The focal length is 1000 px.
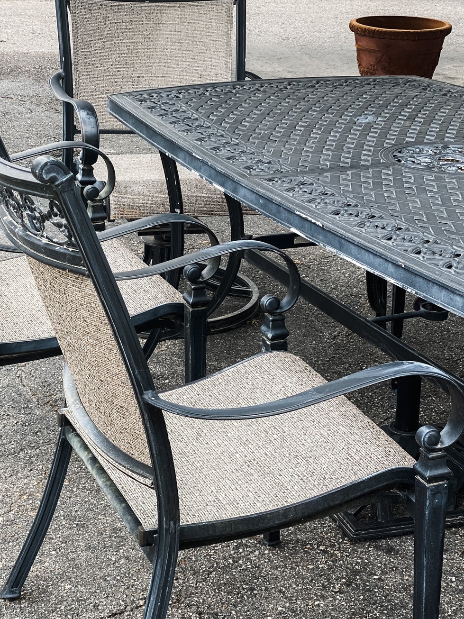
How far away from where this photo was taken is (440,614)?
219 cm

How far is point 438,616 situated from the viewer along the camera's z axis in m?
1.87

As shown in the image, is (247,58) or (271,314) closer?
(271,314)

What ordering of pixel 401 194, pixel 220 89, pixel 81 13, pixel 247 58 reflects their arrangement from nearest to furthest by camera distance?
pixel 401 194, pixel 220 89, pixel 81 13, pixel 247 58

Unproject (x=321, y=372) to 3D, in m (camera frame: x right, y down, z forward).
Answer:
(0.29, 0.21, 3.31)

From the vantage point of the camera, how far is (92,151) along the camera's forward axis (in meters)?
3.21

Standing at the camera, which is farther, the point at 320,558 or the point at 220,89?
the point at 220,89

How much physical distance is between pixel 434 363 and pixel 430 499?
93 centimetres

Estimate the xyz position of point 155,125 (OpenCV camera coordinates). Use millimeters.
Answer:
(-216, -516, 2814)

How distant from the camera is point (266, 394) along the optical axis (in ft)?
6.86

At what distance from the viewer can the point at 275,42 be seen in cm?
919

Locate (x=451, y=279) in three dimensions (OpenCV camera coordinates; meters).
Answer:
(0.38, -0.05, 1.75)

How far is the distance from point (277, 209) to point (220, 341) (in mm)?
1429

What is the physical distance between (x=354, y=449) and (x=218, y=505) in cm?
31

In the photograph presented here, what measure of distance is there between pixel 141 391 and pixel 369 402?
167cm

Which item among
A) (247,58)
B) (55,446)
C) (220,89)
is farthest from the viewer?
(247,58)

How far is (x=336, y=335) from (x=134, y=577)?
158cm

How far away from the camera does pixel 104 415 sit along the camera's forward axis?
176 cm

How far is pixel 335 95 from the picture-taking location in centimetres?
335

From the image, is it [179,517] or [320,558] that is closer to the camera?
[179,517]

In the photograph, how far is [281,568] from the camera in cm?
233

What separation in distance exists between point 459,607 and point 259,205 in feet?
3.23

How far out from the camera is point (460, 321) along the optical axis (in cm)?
378
